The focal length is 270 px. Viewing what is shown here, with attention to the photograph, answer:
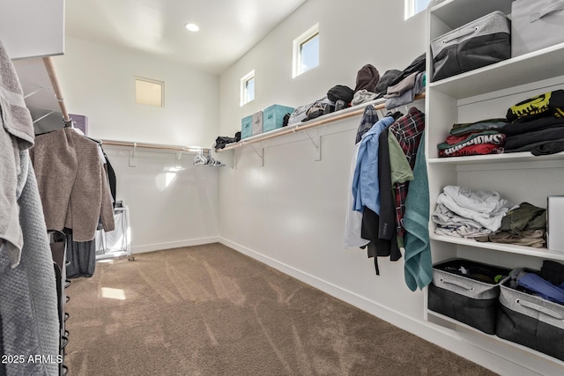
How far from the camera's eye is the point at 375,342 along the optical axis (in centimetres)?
185

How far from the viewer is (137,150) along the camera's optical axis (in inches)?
164

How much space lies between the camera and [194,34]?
3600 millimetres

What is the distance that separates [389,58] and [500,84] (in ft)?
2.98

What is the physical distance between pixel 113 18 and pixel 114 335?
136 inches

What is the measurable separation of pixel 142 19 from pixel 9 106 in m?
3.32

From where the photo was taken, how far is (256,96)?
3887 mm

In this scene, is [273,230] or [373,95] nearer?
[373,95]

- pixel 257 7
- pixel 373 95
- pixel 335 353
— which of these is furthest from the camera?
pixel 257 7

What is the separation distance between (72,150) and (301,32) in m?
2.56

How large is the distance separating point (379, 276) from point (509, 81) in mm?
1551

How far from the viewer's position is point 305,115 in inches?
106

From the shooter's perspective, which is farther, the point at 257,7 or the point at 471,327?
the point at 257,7

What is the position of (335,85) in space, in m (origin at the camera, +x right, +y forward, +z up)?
(0.51, 2.61, 0.97)

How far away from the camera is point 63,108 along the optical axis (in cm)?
157

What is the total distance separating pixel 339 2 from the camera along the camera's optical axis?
260 centimetres

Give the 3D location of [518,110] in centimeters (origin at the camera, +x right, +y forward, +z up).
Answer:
(110, 127, 36)

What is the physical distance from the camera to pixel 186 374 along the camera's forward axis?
153 centimetres

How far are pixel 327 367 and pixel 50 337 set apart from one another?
1.39 metres

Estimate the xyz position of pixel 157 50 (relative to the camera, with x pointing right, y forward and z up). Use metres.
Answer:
(-1.85, 4.06, 2.04)

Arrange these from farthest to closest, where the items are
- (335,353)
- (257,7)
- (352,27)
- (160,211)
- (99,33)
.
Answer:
(160,211), (99,33), (257,7), (352,27), (335,353)

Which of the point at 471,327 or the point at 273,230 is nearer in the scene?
the point at 471,327

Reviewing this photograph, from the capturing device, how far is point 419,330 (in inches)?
75.8
